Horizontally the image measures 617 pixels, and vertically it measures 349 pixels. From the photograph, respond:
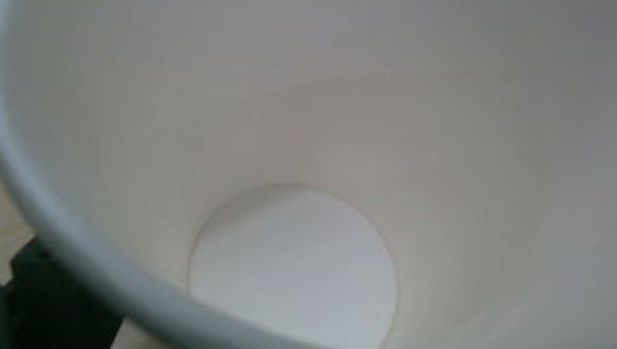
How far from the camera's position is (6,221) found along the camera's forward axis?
0.400 ft

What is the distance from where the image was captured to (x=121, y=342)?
10.9cm

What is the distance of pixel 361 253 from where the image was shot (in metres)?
0.126

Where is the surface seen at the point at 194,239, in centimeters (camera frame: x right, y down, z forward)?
(-3.2, 1.8, 11.8)

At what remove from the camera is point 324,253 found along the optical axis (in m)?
0.128

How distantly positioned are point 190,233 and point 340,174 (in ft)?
0.154

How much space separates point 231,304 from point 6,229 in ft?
0.236

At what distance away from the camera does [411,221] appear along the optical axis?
0.382 ft

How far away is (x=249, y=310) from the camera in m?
0.119

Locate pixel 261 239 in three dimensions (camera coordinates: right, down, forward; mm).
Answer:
(-14, 19, 124)

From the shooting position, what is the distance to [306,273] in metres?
0.127

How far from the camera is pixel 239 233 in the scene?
0.406ft

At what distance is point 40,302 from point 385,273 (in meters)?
0.087

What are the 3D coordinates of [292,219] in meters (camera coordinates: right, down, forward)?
(-0.005, 0.014, 0.130)

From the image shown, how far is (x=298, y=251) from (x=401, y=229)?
0.097ft

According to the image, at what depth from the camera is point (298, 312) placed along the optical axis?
121 millimetres
